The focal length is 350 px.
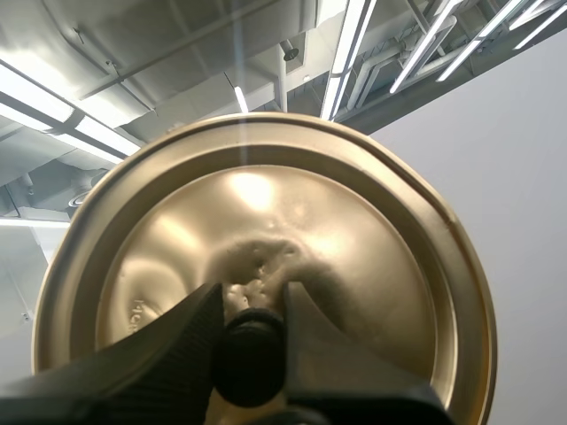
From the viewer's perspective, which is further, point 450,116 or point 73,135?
point 73,135

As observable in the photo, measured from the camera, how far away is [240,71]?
20.66 inches

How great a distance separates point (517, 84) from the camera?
1.032ft

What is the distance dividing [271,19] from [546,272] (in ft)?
1.417

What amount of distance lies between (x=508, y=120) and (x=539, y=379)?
23.7 centimetres

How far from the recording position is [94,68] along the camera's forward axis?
44.6 cm

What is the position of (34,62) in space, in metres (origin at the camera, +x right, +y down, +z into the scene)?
(-0.313, -0.183, 0.418)

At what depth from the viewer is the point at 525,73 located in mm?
314

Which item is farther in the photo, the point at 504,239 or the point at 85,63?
the point at 85,63

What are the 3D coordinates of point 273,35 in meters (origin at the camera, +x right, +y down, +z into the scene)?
(-0.023, -0.249, 0.486)

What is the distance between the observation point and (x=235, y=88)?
21.09 inches

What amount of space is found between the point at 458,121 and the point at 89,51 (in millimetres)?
437

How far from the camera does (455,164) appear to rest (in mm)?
322

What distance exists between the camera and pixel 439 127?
0.326 metres

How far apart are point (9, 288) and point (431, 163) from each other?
0.941 m

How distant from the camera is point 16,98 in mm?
374

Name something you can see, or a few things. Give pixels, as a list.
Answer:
- golden lid (267, 266)
